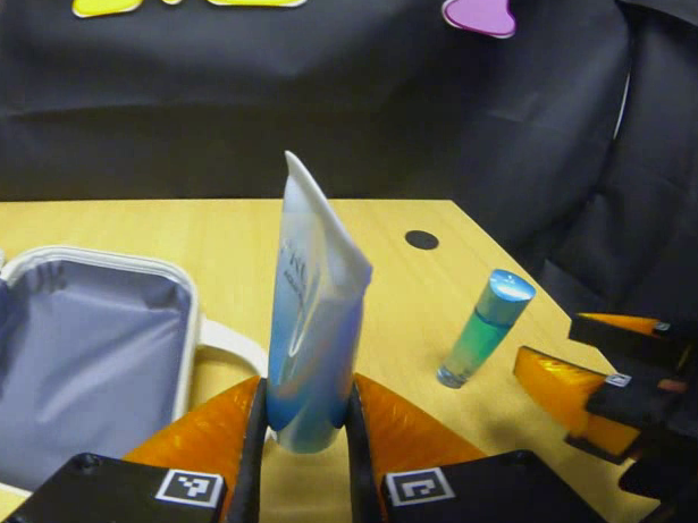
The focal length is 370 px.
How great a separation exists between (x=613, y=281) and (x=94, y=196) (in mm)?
1038

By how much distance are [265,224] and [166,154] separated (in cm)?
19.0

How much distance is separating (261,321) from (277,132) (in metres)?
0.308

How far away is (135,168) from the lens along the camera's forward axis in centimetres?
45.2

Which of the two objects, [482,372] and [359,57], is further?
[359,57]

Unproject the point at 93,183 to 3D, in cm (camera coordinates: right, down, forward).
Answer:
(-39.5, -12.9, 44.4)

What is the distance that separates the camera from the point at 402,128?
1.716 feet

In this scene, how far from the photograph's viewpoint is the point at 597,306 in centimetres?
69.6

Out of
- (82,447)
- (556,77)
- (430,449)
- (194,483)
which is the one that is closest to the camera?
(194,483)

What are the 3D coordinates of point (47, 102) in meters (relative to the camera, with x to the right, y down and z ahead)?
(-0.436, -0.250, 0.333)

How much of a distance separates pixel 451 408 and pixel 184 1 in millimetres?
617

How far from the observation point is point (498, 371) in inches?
13.29

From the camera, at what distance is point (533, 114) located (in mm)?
563

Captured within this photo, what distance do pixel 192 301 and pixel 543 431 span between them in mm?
356

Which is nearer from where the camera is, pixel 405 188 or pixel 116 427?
pixel 116 427

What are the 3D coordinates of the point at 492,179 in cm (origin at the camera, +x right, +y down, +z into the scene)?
(27.7, -17.0, 63.5)

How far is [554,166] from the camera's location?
2.147 feet

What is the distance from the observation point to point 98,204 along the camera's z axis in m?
0.460

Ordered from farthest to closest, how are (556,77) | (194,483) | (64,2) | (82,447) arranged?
(556,77)
(64,2)
(82,447)
(194,483)

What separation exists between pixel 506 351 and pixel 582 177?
0.595 metres

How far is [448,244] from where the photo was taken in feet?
1.719

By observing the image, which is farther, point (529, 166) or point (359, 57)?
point (529, 166)

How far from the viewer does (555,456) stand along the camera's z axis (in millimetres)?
252
